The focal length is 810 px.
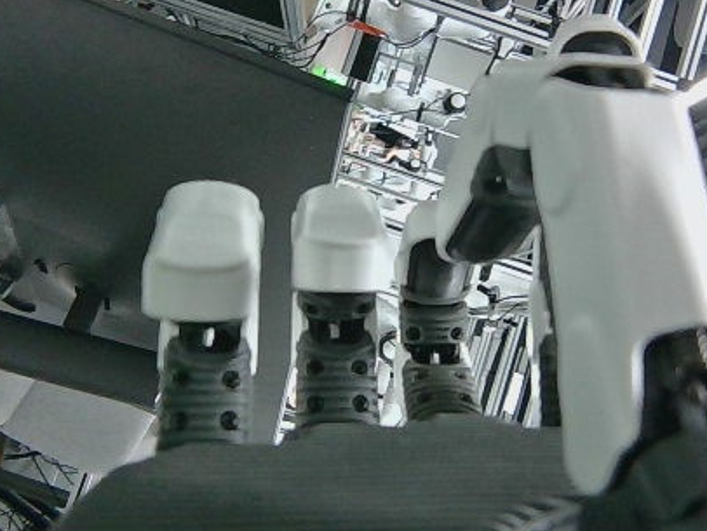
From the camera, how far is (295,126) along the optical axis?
16.84 inches

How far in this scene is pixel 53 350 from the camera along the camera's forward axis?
571mm

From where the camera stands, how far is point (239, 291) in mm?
179

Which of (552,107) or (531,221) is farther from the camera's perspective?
(531,221)

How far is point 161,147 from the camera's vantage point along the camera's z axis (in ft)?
1.552

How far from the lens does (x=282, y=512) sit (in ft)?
0.373

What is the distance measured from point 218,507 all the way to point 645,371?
0.201ft

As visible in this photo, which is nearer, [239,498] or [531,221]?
[239,498]

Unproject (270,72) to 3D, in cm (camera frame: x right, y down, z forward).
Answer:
(-4.2, -9.8, 40.4)

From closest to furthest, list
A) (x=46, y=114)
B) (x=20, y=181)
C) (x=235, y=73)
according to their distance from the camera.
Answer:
(x=235, y=73)
(x=46, y=114)
(x=20, y=181)

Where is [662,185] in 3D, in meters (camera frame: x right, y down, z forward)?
(0.045, -0.012, 0.116)

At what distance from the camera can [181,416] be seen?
178 millimetres

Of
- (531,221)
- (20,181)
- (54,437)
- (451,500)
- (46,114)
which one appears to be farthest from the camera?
(54,437)

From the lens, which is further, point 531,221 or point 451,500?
point 531,221

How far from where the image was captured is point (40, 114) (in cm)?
48.5

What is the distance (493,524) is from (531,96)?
0.230ft

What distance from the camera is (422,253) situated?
19.1 cm

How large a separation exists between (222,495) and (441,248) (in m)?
0.082

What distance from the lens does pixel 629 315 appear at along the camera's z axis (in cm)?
10.8

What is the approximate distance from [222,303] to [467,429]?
6.4cm

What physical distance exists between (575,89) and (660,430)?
0.055 meters

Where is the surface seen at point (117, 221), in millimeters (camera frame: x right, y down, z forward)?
(-159, -30, 547)

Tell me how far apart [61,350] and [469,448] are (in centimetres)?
49.3
